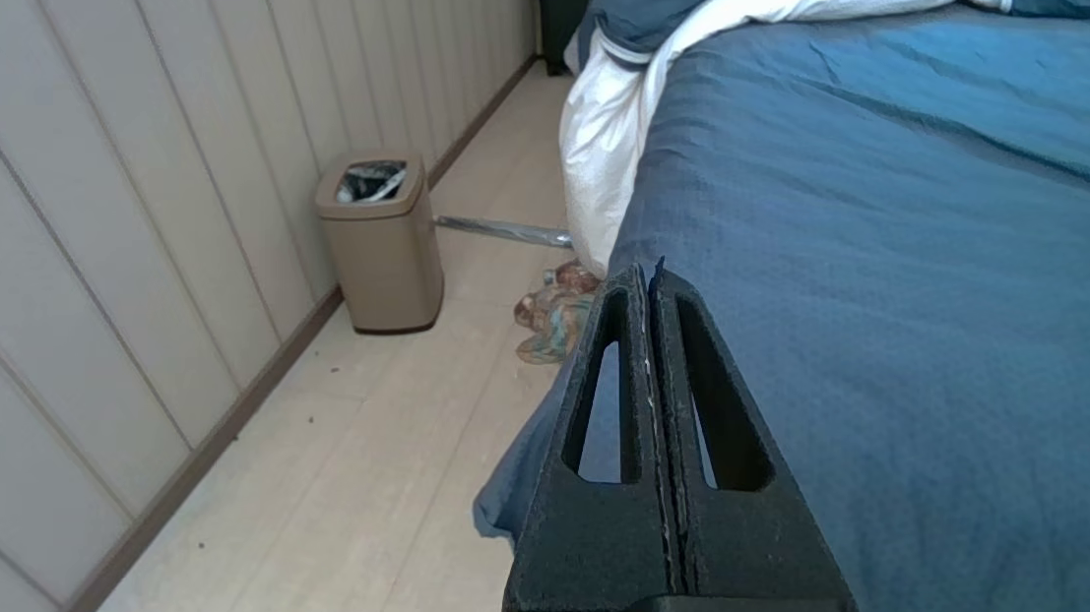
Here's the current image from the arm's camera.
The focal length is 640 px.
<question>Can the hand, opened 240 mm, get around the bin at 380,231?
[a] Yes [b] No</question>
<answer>[a]</answer>
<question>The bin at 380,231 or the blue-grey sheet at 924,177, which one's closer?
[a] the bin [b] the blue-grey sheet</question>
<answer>[b]</answer>
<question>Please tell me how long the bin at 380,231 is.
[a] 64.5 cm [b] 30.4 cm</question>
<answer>[b]</answer>
